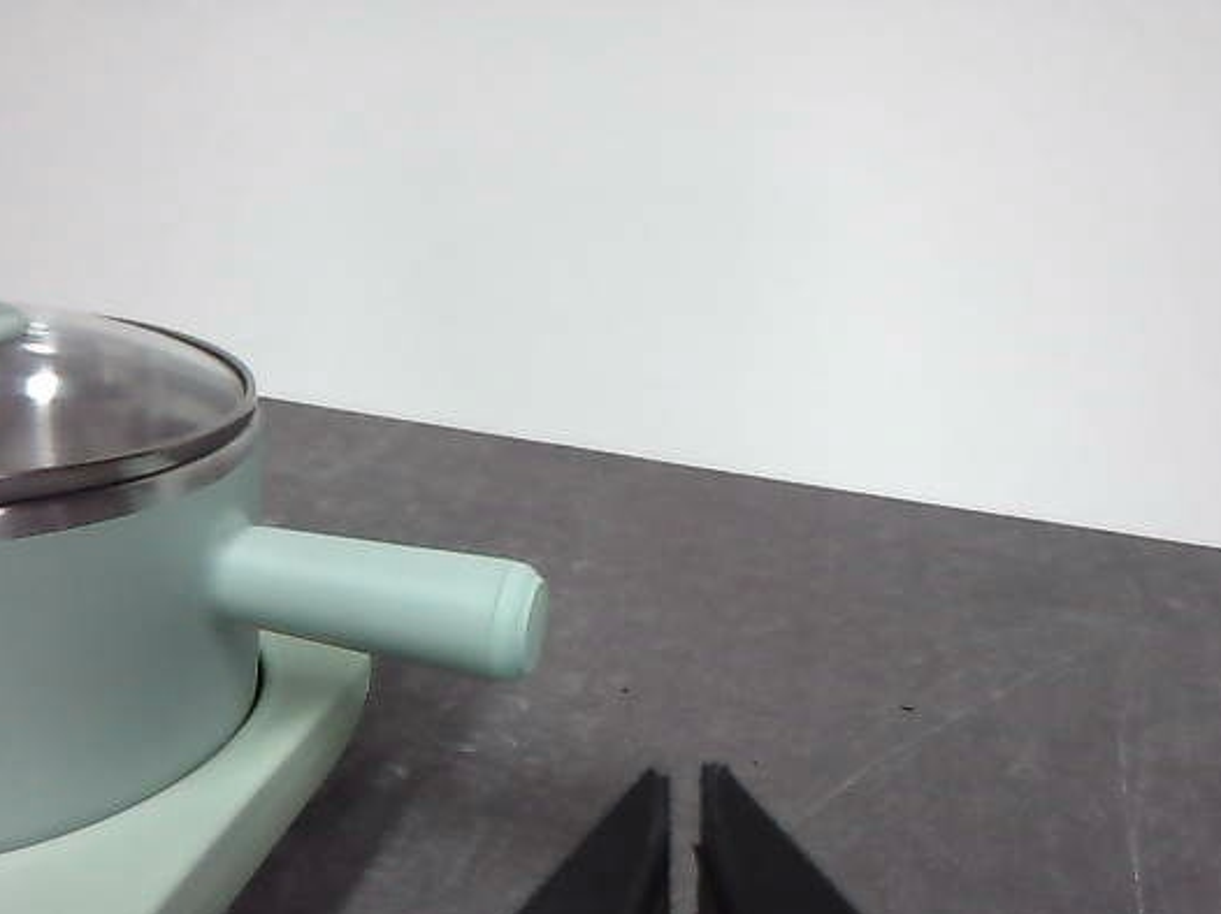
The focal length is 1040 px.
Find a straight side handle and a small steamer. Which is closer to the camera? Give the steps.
Straight side handle: pixel (386, 599), depth ≈ 26.2 cm
Small steamer: pixel (66, 648), depth ≈ 23.7 cm
Depths: 23.7 < 26.2
Answer: small steamer
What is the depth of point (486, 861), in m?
0.343
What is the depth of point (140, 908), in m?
0.237
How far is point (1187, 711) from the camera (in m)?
0.502
